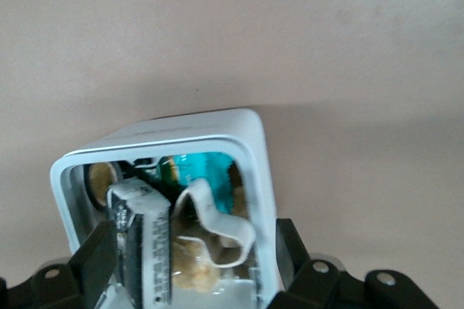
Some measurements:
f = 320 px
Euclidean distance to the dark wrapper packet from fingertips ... 5 cm
